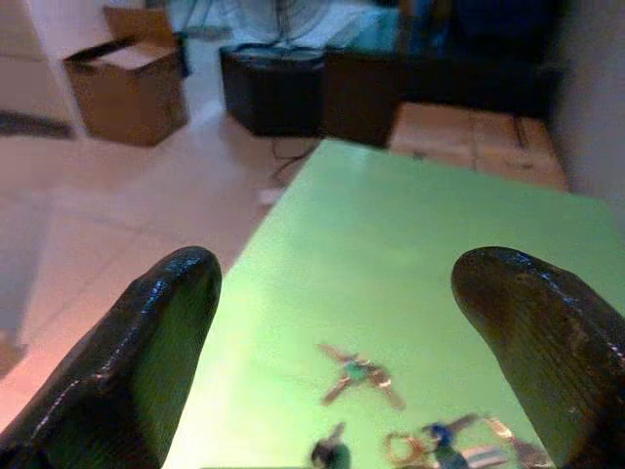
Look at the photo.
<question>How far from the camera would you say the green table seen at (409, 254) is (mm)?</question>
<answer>462 millimeters</answer>
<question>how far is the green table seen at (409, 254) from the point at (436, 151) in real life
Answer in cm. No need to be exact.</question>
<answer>36 centimeters</answer>
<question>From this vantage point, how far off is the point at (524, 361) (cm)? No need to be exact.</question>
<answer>8 centimeters</answer>
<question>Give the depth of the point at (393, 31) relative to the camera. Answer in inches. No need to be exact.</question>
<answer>39 inches</answer>
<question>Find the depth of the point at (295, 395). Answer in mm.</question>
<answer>330 millimeters</answer>
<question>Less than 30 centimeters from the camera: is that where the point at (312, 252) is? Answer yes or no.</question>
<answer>no</answer>
